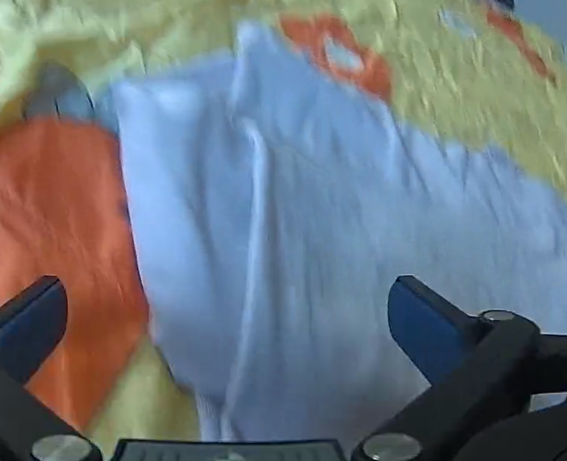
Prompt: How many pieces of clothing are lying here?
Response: Just one.

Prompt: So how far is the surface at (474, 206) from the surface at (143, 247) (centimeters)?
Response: 23.2

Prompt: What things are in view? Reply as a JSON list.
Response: ["pale bluish fabric item", "yellowish cloth with orange-red patterns", "dark gripper"]

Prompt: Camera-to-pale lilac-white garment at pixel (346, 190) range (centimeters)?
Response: 28.8

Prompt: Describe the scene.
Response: A plain, pale bluish fabric item with folds and creases lies on a yellowish cloth with orange-red patterns. Dark gripper parts show along the bottom and lower sides of the view. The picture is somewhat blurry.

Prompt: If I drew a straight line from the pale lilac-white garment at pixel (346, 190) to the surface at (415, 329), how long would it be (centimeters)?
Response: 16.9

